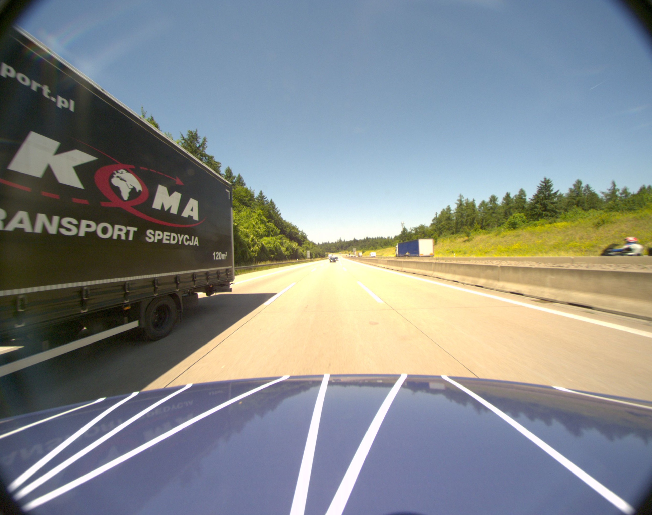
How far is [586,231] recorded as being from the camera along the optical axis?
30332mm

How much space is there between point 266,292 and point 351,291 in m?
4.06

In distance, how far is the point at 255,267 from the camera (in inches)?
1172

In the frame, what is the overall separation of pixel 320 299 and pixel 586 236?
131 feet

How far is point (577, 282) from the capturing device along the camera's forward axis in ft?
20.5

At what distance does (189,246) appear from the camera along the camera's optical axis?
5.27 m

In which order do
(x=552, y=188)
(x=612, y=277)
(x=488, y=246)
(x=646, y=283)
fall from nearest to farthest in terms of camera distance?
(x=646, y=283) < (x=612, y=277) < (x=488, y=246) < (x=552, y=188)

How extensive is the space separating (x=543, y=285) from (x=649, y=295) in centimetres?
236

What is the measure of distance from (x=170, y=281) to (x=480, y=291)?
36.6 feet

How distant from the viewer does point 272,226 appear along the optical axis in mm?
53584

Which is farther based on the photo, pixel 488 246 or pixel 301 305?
pixel 488 246

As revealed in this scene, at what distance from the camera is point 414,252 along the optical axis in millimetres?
42585

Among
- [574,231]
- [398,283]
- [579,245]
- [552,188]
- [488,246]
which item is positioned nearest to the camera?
[398,283]

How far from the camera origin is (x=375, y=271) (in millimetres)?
23335

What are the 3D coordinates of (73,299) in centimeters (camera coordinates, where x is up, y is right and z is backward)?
(-49, -316, -284)

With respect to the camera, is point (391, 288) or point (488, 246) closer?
point (391, 288)

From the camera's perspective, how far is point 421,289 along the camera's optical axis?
1081 cm

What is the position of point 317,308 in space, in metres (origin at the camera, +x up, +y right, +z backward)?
(-1.57, -0.31, -7.40)

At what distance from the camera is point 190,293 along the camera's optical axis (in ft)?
17.0

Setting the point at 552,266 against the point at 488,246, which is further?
the point at 488,246

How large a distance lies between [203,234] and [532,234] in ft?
169

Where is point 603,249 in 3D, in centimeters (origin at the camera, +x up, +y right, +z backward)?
(122, 3096, -2567)

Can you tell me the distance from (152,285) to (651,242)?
128 ft
